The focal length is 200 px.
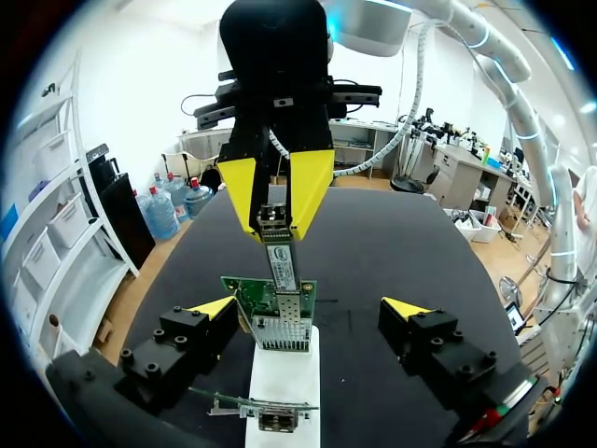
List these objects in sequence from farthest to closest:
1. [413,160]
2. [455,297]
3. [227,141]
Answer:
[227,141]
[413,160]
[455,297]

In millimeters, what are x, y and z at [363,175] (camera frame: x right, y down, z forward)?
(806, -774, 2706)

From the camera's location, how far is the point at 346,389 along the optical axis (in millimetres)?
169

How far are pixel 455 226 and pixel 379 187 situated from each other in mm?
2116

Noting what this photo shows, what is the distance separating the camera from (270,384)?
0.17 m

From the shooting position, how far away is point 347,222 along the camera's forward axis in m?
0.43

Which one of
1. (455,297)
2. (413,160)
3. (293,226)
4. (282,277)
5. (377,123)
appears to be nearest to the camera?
(293,226)

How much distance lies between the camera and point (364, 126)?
2086mm

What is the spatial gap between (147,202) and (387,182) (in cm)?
284.5

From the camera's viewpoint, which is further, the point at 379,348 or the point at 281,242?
the point at 379,348

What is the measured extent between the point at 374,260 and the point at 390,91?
2.88 m

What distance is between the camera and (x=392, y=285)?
0.968 feet

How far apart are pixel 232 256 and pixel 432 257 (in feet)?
1.30

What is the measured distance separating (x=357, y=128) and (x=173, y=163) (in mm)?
2345

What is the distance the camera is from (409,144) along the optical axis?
6.672 feet

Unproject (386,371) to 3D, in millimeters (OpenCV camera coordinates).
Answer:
(99, 180, 183)

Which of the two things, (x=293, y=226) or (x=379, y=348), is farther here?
(x=379, y=348)

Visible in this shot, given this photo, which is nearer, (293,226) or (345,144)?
(293,226)

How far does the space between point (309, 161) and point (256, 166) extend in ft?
0.11

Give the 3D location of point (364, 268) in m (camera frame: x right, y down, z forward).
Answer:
(0.098, 0.069, 0.326)

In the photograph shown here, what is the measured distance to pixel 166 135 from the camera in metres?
1.76

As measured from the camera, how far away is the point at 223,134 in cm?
261.6

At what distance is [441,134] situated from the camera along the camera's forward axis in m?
1.48
